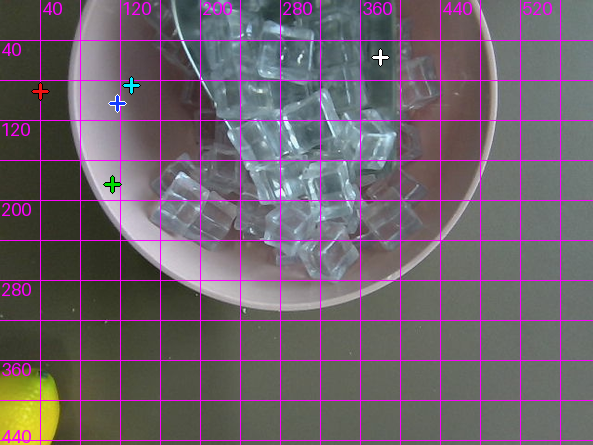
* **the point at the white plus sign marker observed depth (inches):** 8.2
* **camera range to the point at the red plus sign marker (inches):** 11.4
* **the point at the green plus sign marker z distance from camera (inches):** 8.3
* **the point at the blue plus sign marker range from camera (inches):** 8.8
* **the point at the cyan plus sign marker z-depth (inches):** 9.2
